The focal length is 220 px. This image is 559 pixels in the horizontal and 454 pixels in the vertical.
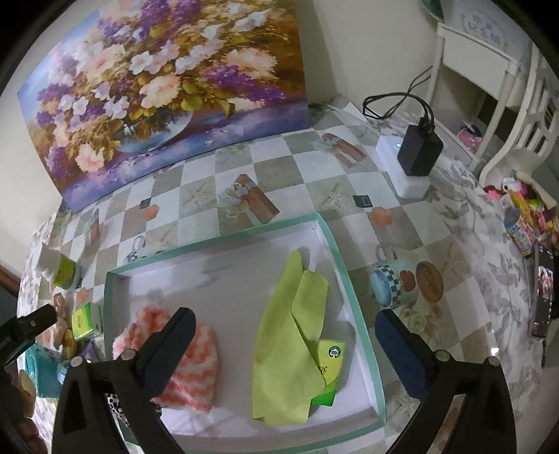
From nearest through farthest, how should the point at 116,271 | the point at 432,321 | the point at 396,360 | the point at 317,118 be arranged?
the point at 396,360, the point at 432,321, the point at 116,271, the point at 317,118

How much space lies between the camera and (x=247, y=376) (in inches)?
7.10

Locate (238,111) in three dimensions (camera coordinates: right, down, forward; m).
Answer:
(-0.074, -0.226, 0.303)

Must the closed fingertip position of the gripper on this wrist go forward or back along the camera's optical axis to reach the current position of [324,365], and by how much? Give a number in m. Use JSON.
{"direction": "forward", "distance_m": 0.030}

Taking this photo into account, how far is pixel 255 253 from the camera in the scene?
0.784 ft

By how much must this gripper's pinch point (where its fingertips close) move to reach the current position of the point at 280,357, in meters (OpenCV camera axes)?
(-0.004, 0.059, 0.038)

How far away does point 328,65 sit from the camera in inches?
12.42

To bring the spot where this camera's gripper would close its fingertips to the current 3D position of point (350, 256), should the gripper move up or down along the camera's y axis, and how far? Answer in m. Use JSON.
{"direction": "up", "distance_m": 0.025}

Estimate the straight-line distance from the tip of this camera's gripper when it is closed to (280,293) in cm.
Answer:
7.9

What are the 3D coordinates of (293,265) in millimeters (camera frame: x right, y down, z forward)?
(11, 20, 222)

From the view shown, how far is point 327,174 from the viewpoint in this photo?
285 millimetres

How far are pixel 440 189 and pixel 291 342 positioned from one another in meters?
0.32

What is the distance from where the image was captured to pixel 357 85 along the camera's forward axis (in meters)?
0.36

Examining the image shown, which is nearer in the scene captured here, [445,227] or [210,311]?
[210,311]

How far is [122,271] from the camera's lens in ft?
0.74

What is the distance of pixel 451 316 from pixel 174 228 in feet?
1.23

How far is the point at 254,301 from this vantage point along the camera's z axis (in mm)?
215

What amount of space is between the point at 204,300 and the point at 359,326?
0.532ft

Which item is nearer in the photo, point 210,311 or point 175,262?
point 210,311

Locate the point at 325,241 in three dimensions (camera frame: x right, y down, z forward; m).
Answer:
(0.045, -0.005, 0.229)

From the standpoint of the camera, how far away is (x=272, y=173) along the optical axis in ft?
0.97

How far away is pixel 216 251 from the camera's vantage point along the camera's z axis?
0.24 metres

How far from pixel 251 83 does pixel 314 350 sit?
1.227ft

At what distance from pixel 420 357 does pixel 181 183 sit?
360 mm

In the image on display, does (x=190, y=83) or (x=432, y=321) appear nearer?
(x=432, y=321)

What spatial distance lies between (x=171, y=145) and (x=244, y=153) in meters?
0.14

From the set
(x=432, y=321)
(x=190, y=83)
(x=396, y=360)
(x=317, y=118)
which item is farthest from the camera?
(x=317, y=118)
